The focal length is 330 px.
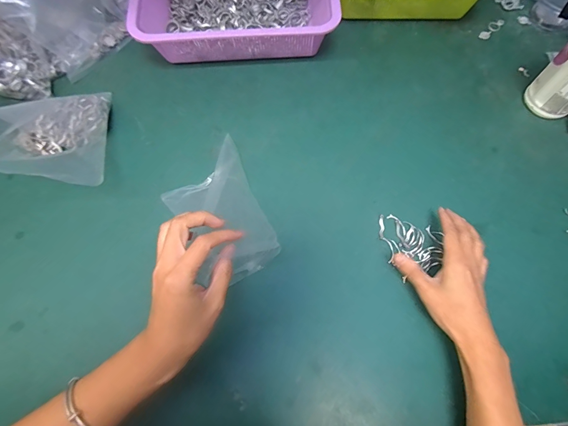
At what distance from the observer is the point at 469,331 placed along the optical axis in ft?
1.053

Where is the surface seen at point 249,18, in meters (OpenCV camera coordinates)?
(-0.056, -0.321, 0.526)

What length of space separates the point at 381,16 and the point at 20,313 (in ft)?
2.147

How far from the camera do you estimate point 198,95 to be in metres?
0.508

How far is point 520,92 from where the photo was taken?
1.577 feet

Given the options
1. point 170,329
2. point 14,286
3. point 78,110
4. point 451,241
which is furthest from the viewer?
point 78,110

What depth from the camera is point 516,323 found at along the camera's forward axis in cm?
38.8

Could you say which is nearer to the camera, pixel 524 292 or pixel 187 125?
pixel 524 292

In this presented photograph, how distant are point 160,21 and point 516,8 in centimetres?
60.0

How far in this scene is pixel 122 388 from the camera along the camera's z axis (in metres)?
0.300

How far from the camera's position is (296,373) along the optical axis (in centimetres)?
38.0

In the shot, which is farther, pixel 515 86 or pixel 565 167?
pixel 515 86

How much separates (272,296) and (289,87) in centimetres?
30.8

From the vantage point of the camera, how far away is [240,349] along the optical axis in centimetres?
39.1

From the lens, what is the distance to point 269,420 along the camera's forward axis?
0.366 meters

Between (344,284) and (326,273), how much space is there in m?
0.026

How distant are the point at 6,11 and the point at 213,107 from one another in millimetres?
297

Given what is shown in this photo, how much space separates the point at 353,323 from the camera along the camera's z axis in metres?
0.392

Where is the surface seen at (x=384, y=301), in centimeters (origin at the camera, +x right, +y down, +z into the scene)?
(11.8, 10.2, 39.4)

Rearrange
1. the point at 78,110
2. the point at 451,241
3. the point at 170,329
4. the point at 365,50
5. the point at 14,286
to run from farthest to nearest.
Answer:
the point at 365,50
the point at 78,110
the point at 14,286
the point at 451,241
the point at 170,329

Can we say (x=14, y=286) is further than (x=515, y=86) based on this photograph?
No

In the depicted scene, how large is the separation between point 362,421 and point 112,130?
490 mm

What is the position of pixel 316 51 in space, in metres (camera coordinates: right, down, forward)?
(0.053, -0.259, 0.508)
